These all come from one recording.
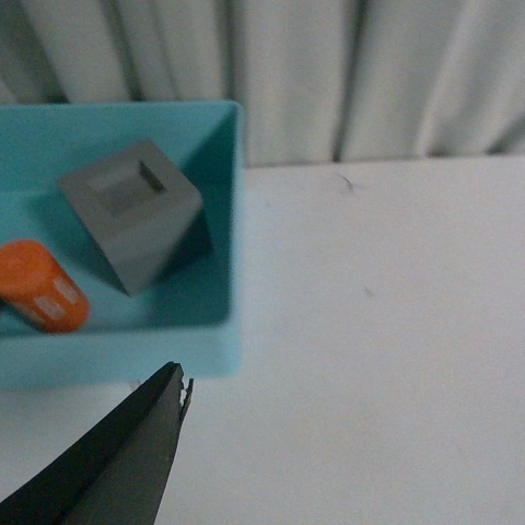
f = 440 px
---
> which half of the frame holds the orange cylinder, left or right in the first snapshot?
Left.
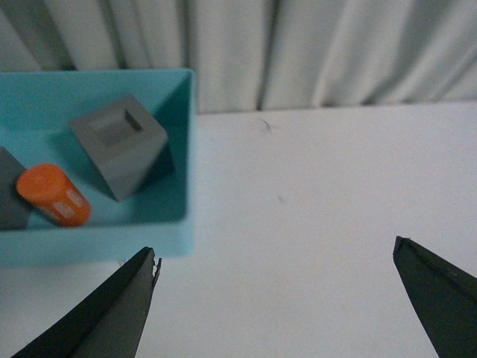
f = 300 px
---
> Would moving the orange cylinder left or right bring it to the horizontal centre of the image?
Right.
